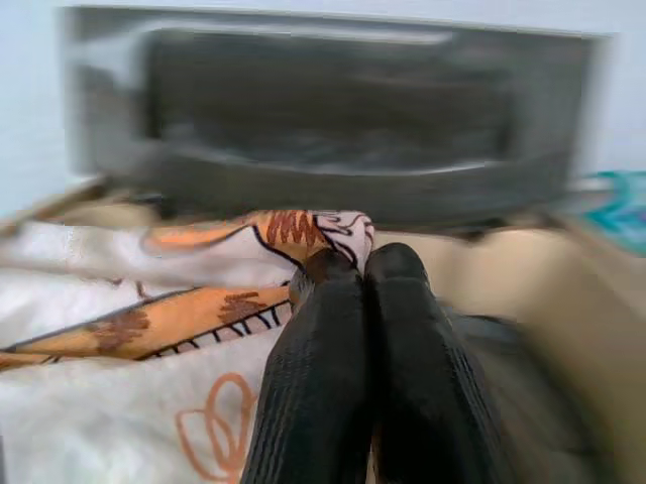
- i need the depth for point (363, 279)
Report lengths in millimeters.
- approx. 85 mm
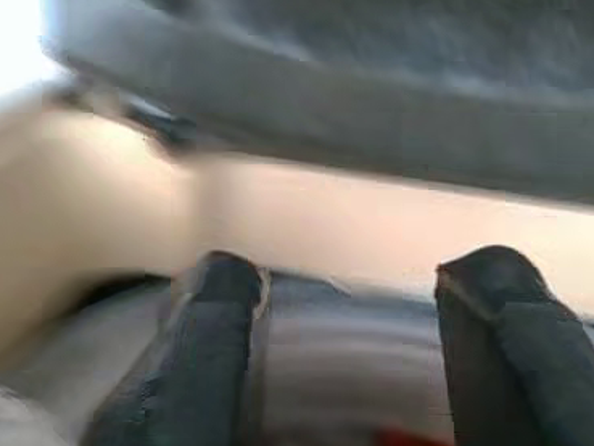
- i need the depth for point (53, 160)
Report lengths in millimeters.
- approx. 358 mm
